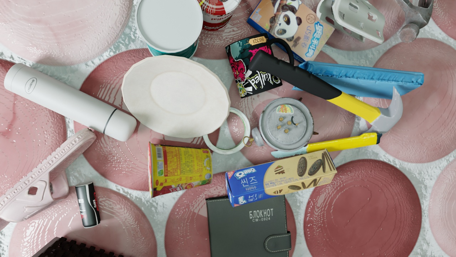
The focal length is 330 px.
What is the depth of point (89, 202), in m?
0.595
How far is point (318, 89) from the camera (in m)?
0.575
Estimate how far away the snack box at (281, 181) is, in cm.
63.2
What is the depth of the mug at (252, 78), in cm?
61.0
